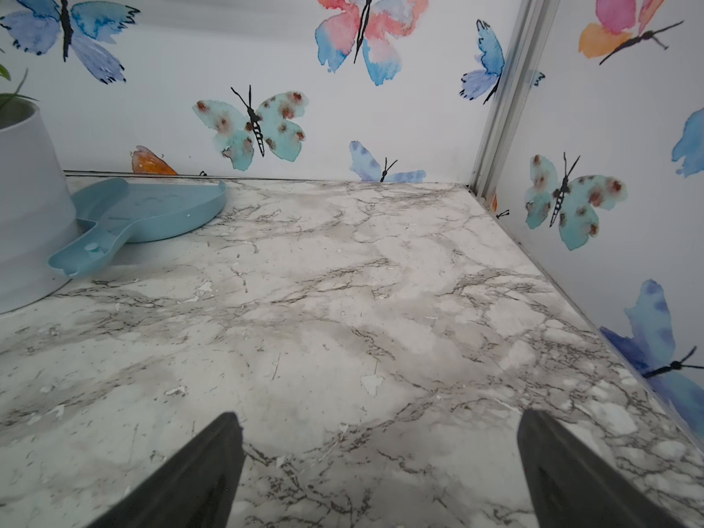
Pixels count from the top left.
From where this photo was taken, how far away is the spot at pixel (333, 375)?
Maybe 0.212 metres.

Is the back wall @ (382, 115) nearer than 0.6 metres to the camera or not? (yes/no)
Yes

